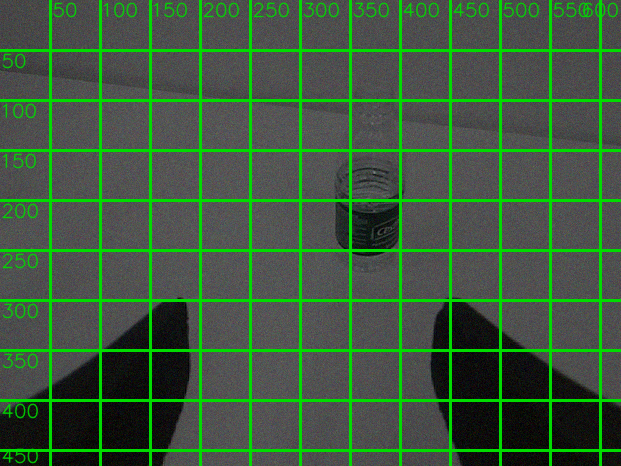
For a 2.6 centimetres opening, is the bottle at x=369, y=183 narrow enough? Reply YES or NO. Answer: NO.
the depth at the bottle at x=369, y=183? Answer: Approximately 37.6 centimetres.
